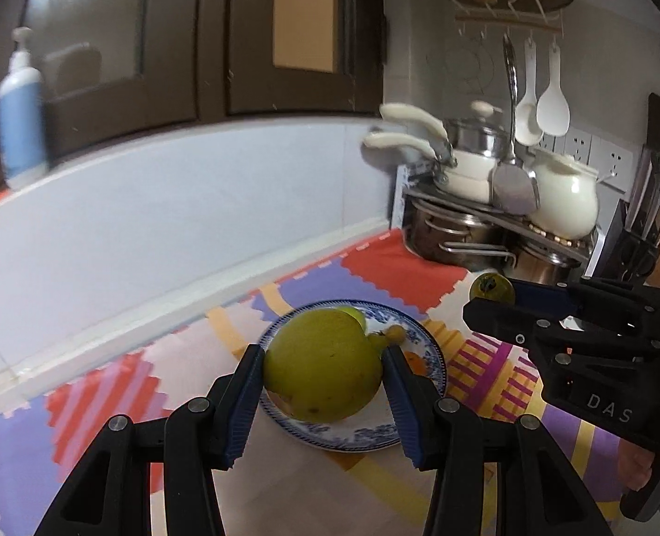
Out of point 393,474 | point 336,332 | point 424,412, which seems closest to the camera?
point 424,412

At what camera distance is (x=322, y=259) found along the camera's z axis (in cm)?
48.4

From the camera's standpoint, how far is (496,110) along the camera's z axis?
1.346 ft

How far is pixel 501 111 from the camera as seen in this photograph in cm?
40.8

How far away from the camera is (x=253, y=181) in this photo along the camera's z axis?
354 millimetres

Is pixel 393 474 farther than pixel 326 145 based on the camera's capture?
No

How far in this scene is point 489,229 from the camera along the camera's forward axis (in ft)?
1.480

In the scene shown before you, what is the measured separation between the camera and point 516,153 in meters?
0.399

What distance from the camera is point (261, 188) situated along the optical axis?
0.367m

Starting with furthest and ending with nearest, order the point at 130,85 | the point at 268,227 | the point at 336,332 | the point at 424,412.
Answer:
the point at 268,227 → the point at 130,85 → the point at 336,332 → the point at 424,412

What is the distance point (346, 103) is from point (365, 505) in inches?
23.53

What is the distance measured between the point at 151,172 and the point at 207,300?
0.182 meters

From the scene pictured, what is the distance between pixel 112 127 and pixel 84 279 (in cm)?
18.7

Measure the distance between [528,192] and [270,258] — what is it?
41.6 cm

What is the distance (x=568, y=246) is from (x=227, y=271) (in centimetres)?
52.9

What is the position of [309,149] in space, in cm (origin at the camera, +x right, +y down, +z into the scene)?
(-3.0, -17.4, 39.3)

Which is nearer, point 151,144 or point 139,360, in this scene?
point 151,144

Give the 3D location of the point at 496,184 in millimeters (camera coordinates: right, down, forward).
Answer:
(277, -140, 404)

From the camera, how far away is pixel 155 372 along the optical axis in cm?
28.2

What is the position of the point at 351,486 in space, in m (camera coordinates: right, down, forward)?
(0.020, 0.185, 0.191)

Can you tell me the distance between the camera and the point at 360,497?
0.598 ft

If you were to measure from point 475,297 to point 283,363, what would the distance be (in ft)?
0.323

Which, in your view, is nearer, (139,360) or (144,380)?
(144,380)
